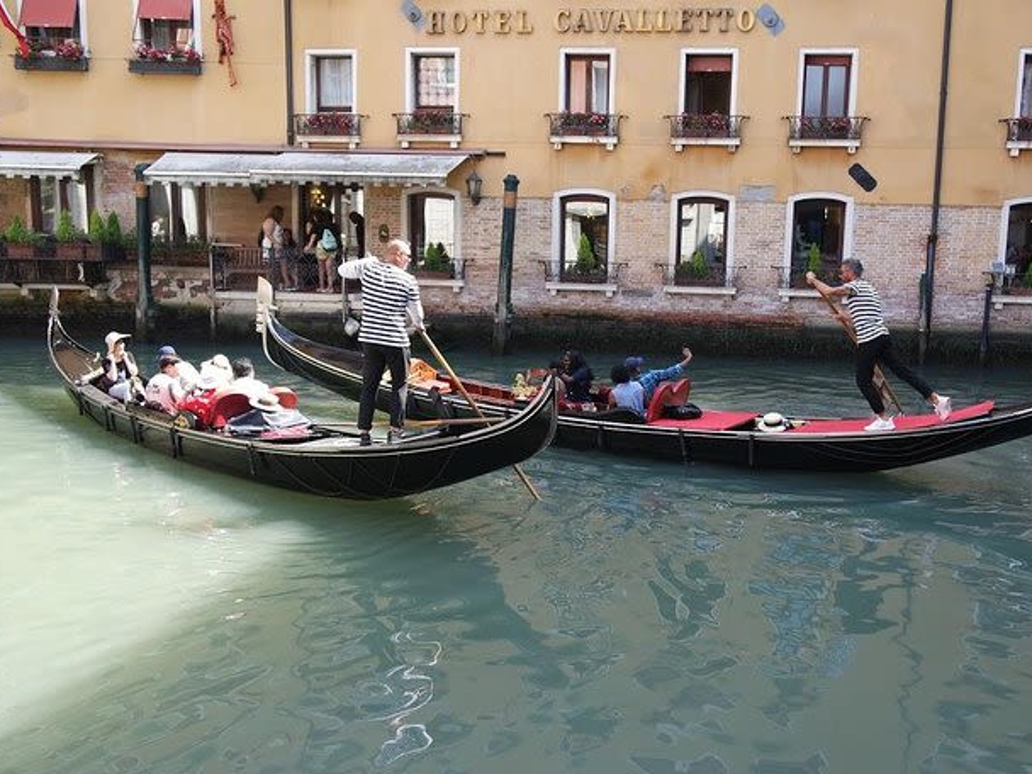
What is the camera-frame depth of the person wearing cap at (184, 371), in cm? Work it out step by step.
Edge pixels: (160, 346), (197, 387)
Actual span parallel to the image plane ≈ 31.7 cm
Span in the image = sqrt((197 - 160)^2 + (387 - 346)^2) = 55 px
Focal length ≈ 1150 px
Depth = focal length * actual span / span in the image = 1150 * 31.7 / 55 = 662.8 cm
